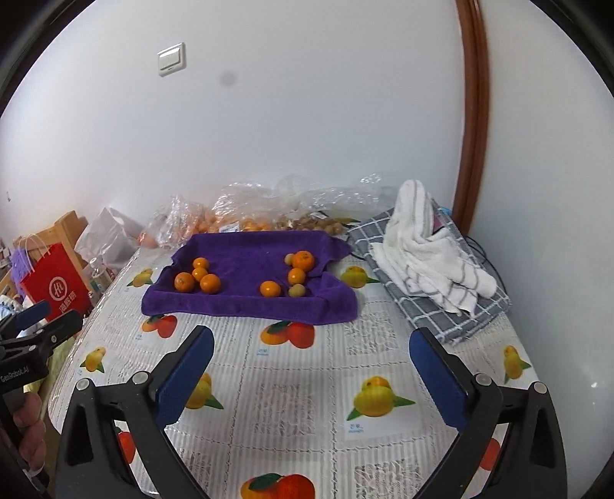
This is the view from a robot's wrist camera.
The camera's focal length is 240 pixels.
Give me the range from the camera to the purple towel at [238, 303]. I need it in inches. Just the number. 14.5
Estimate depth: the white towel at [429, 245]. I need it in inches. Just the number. 13.9
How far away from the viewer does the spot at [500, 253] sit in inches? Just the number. 17.6
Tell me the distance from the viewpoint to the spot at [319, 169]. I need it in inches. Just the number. 22.6
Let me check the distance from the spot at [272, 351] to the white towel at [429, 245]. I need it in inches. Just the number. 11.7
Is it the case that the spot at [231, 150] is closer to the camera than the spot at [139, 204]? yes
